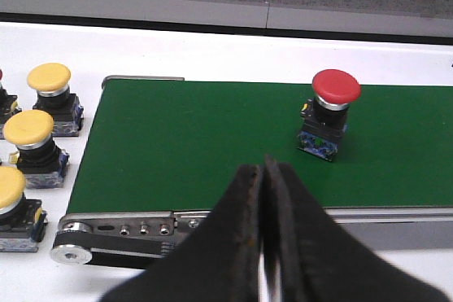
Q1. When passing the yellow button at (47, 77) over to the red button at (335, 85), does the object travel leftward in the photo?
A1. no

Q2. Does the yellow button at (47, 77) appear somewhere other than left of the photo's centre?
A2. no

